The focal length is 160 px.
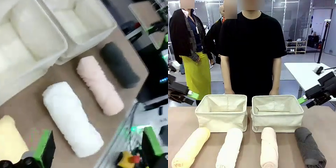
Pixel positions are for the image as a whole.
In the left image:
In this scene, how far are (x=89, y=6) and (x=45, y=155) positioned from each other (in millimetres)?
623

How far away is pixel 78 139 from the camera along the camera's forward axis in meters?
0.383

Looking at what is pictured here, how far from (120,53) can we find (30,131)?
458 millimetres

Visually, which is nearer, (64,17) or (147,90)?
(64,17)

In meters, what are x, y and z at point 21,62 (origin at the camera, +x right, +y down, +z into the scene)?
(-0.175, -0.060, 0.420)

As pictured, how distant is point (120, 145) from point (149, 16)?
5.816 ft

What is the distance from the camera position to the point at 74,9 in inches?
25.86

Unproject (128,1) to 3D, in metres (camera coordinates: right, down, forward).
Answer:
(1.099, -2.122, 3.642)

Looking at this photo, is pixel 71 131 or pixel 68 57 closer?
pixel 71 131

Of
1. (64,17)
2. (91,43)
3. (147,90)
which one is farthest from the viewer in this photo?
(147,90)

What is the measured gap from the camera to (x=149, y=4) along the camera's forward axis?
2.150 metres

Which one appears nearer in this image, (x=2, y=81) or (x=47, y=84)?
(x=2, y=81)

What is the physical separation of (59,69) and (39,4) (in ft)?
0.690

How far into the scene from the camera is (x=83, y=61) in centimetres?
50.8

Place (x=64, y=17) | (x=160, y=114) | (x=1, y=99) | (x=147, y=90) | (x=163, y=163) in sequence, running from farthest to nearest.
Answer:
1. (x=147, y=90)
2. (x=160, y=114)
3. (x=64, y=17)
4. (x=1, y=99)
5. (x=163, y=163)

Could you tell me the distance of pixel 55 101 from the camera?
1.248 feet

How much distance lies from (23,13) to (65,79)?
23.8 cm

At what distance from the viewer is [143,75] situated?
86.4 cm

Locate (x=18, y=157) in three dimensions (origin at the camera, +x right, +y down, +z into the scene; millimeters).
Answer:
(-129, 141, 270)

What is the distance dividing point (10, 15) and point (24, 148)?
14.52 inches

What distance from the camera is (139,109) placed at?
0.944m

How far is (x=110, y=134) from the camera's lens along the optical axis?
54.1 centimetres

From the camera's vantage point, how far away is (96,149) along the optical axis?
392 millimetres
